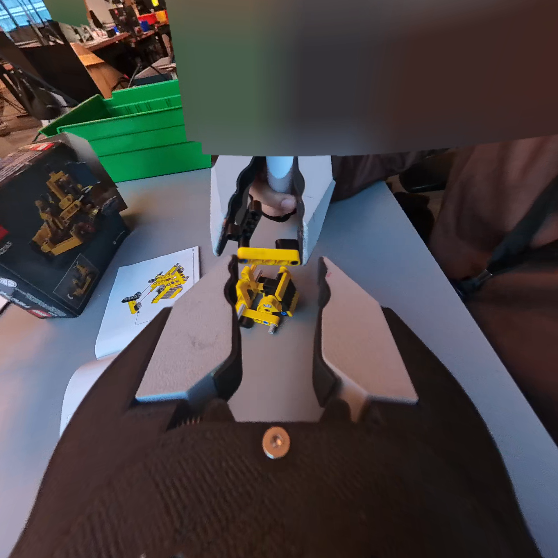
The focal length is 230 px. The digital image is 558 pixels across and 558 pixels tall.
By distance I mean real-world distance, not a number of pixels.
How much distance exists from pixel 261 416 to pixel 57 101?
3459 millimetres

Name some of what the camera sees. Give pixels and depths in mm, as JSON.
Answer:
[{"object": "grey table", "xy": [377, 271], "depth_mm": 238}, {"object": "black set box", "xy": [57, 229], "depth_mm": 236}, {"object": "green bin", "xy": [145, 130], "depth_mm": 377}, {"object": "open instruction booklet", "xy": [151, 296], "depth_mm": 253}, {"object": "beam", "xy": [268, 256], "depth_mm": 144}]

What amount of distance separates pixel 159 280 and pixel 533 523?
33.2cm

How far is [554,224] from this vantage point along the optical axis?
168mm

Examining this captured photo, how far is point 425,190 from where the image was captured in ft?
1.290

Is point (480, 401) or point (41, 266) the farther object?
point (41, 266)

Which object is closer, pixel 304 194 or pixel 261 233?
pixel 304 194

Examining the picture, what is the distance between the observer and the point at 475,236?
237 mm

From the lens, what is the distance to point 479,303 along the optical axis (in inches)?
8.52

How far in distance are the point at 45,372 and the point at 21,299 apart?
0.073 meters

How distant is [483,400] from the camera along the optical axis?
6.24 inches

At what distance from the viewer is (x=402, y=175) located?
16.02 inches

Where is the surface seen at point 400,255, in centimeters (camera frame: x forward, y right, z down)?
(24.6, 12.8, -2.5)

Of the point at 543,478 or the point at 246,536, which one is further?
the point at 543,478

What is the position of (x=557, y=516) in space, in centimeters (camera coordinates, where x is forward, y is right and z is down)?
(12.3, 14.6, 12.4)

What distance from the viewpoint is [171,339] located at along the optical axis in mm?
79

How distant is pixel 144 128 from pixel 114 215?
0.558ft

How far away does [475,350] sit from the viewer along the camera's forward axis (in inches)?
7.03
